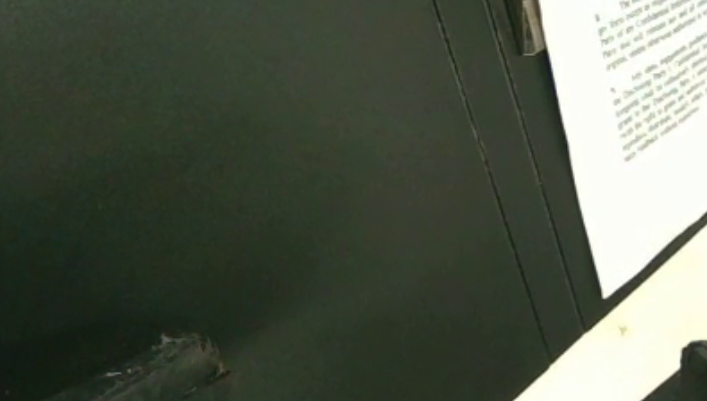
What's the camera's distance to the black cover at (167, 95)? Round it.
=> The depth is 19 centimetres.
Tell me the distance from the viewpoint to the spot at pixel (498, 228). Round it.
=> It's 25 centimetres away.
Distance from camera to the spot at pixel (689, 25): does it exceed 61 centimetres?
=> no
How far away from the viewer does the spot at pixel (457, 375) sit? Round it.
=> The spot at pixel (457, 375) sits about 24 centimetres away.
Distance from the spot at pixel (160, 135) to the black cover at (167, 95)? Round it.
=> I get 1 centimetre.
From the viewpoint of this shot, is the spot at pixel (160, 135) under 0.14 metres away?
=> no
